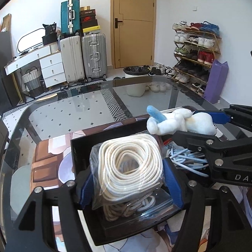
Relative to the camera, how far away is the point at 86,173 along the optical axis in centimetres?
8.8

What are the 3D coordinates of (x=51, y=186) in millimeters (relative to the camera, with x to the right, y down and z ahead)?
(-127, 100, 153)

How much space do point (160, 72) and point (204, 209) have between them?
2084 millimetres

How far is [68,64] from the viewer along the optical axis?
1.41 metres

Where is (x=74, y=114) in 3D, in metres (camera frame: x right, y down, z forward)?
(-0.145, -0.033, 0.310)

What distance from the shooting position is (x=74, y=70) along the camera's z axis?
150.5 cm

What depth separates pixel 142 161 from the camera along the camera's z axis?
0.367ft

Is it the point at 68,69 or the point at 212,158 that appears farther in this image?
the point at 68,69

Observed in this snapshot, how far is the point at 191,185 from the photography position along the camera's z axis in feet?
0.22

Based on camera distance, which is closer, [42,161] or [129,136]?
[129,136]

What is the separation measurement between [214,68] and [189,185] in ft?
4.74

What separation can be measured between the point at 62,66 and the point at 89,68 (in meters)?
0.42

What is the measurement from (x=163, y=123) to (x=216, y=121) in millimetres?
88

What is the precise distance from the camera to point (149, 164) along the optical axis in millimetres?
108

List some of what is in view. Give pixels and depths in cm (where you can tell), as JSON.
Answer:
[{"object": "bagged white rope coil", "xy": [131, 171]}, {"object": "black box", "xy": [78, 153], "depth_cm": 13.8}]

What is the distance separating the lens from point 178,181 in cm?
7.5

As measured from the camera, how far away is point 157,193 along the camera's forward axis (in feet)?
0.34

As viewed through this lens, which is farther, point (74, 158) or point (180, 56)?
point (180, 56)
